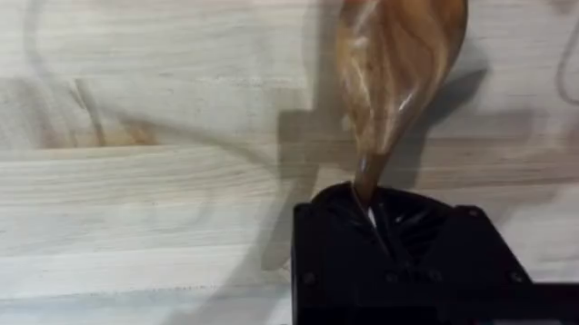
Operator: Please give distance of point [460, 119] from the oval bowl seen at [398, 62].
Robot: 9.7 centimetres
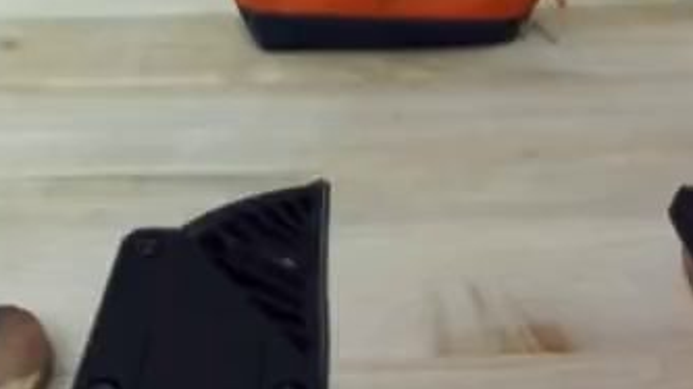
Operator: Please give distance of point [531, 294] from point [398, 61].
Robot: 22.0 centimetres
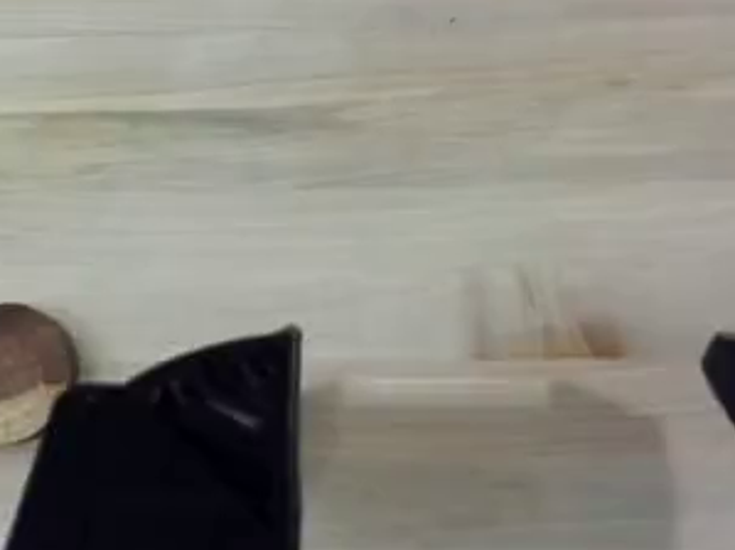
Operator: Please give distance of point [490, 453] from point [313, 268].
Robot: 12.6 centimetres
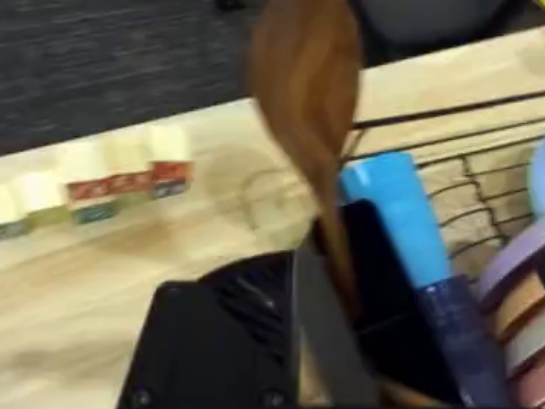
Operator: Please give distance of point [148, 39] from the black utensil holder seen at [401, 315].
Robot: 144.4 centimetres
